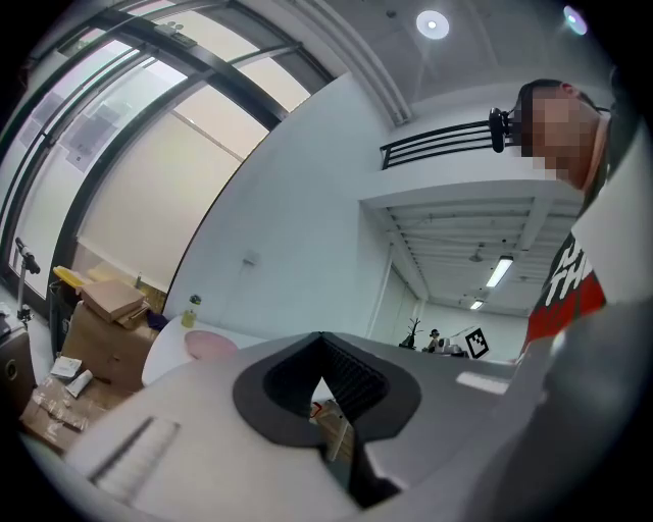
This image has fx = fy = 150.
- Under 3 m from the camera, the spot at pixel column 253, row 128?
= yes
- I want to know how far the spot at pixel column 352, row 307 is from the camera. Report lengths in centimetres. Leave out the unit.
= 179.6
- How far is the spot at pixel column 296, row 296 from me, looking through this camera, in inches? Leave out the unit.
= 48.5
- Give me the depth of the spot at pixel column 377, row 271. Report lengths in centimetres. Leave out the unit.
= 219.2
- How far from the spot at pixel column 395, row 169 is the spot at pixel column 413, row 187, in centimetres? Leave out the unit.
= 40.6
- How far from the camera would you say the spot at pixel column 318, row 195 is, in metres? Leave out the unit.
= 1.334
